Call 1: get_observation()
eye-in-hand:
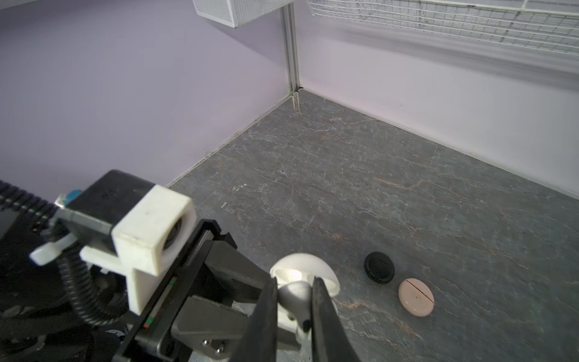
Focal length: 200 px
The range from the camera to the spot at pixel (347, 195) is 0.47 meters.
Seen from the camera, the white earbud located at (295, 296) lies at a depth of 0.09 meters.
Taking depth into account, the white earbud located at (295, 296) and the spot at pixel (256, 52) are 0.68 meters apart.
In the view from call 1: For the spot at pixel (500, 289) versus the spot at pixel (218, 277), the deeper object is the spot at pixel (500, 289).
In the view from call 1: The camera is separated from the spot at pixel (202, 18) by 0.49 meters.
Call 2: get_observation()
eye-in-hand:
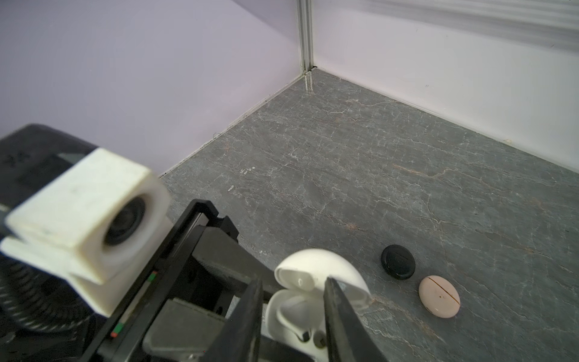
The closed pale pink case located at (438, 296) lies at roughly 0.29 meters from the camera.
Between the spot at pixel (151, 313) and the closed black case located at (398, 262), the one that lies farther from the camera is the closed black case located at (398, 262).
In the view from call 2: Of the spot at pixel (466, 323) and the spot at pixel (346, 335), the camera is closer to the spot at pixel (346, 335).
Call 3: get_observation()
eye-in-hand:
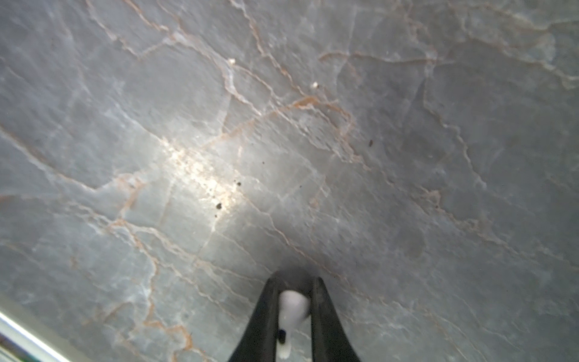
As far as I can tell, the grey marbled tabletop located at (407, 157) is 0.09 meters from the camera.
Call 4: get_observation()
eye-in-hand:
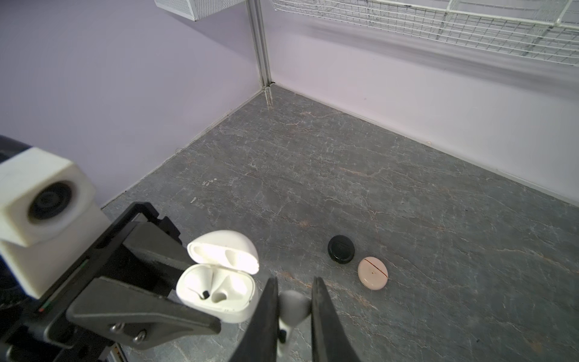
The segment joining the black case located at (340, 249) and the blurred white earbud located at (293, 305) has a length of 0.33 meters.
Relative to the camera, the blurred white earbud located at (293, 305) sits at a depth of 0.07 meters.
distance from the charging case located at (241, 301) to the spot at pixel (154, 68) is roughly 0.59 meters
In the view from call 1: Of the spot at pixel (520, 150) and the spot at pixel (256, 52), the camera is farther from the spot at pixel (256, 52).
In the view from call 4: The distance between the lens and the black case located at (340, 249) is 0.38 meters.
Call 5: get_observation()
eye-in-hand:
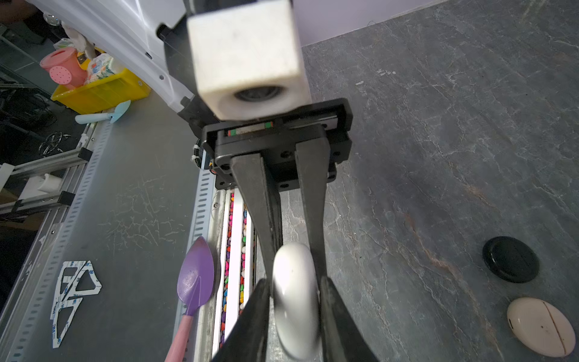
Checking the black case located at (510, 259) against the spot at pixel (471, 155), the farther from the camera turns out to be the spot at pixel (471, 155).
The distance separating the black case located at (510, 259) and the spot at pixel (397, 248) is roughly 0.12 meters.
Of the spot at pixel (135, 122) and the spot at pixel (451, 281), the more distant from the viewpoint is the spot at pixel (135, 122).
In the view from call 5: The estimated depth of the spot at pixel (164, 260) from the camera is 0.38 meters.
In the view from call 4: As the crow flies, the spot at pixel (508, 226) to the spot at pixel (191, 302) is 0.56 meters.
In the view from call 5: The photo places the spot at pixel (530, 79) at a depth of 0.34 meters.
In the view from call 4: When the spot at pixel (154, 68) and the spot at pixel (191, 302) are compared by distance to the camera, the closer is the spot at pixel (191, 302).
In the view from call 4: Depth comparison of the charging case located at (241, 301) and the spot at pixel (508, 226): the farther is the spot at pixel (508, 226).
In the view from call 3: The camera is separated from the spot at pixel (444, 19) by 0.08 meters.
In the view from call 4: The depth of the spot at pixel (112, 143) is 0.49 meters.
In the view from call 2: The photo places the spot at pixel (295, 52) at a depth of 0.69 meters.
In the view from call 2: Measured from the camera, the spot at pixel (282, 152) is 0.51 meters away.
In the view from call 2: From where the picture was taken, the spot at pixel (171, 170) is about 0.52 meters away.
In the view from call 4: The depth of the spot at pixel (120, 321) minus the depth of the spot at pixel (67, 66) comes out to -0.27 meters.
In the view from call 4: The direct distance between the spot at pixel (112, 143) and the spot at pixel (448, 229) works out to 0.77 meters.
